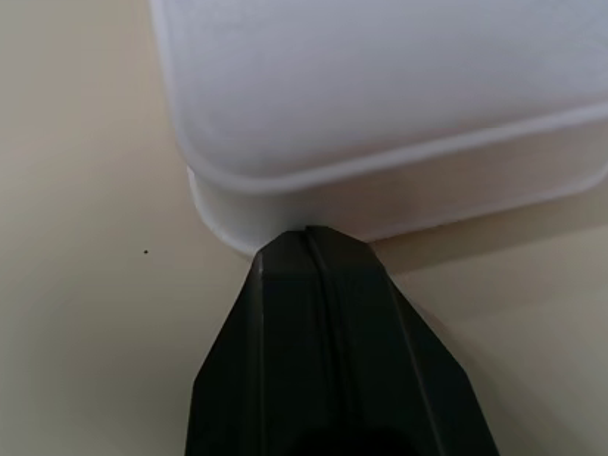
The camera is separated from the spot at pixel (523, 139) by 0.086 m.
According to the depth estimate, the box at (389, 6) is 0.094 m from the camera.
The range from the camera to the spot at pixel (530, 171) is 0.096 m.
